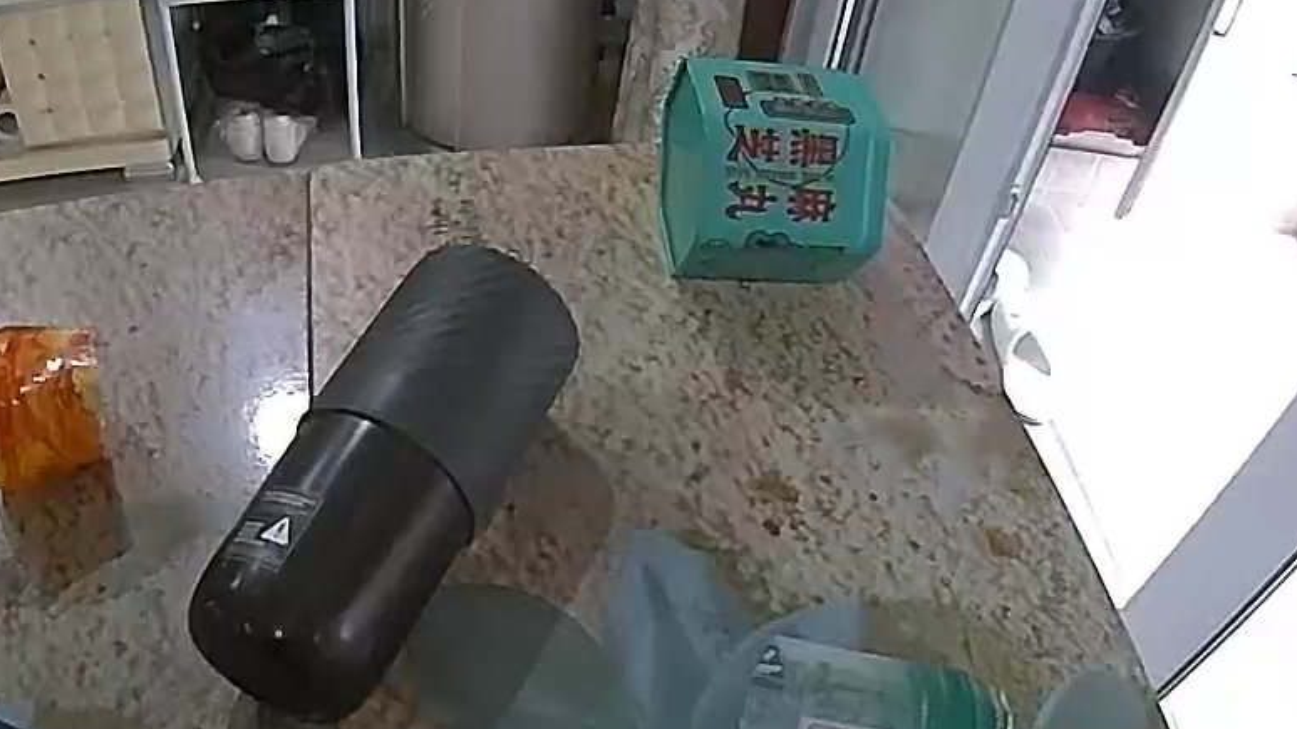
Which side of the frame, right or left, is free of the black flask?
Right.
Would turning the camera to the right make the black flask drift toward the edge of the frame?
Yes.
